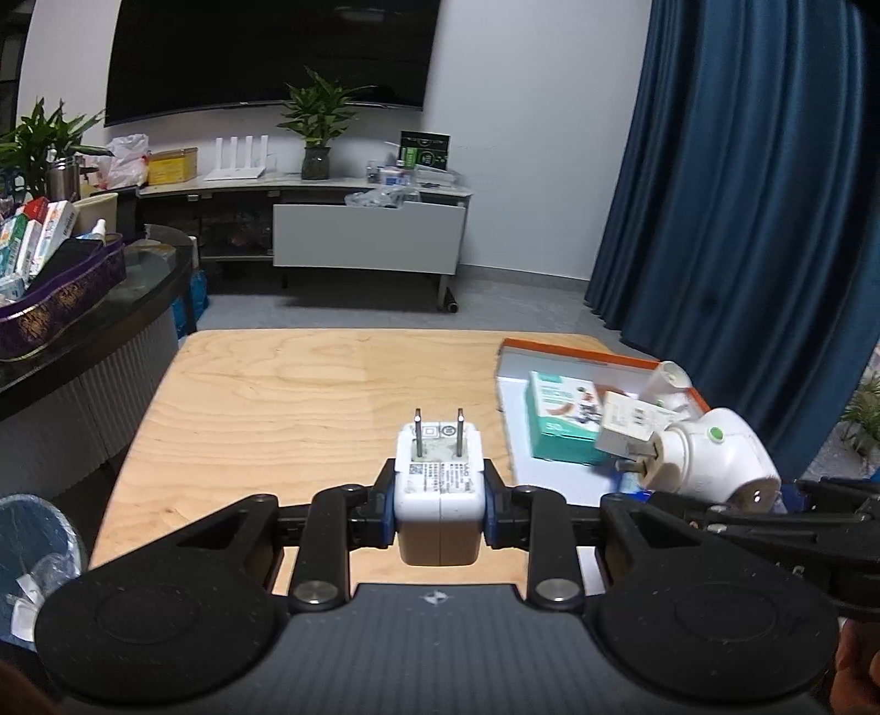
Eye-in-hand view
the charger at (438, 460) grasp width (cm) ... 2.7
depth at the white adapter box at (631, 421) (cm) ... 32.0
the charger at (438, 460) longest visible dimension (cm) ... 5.1
